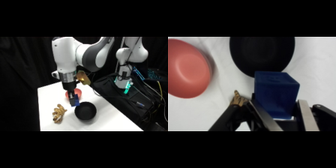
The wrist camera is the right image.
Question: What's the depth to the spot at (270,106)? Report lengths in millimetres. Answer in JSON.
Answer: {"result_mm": 122}

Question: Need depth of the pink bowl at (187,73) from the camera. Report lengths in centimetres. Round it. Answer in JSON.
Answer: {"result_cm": 32}

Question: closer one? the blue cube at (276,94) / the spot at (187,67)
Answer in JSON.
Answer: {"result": "blue cube at (276,94)"}

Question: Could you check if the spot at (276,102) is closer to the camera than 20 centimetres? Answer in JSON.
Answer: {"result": true}

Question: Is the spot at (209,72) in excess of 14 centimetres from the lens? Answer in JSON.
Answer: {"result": true}

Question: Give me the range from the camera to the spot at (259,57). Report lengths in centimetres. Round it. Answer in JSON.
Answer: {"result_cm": 30}

